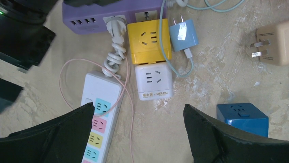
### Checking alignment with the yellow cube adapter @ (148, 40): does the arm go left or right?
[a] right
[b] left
a

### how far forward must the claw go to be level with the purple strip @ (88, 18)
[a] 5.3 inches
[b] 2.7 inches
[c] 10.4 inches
a

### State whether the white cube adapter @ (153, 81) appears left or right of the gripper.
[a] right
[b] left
a

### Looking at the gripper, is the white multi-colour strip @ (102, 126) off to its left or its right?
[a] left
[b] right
a

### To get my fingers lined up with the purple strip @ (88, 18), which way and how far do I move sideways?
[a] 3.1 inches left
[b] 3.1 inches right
a

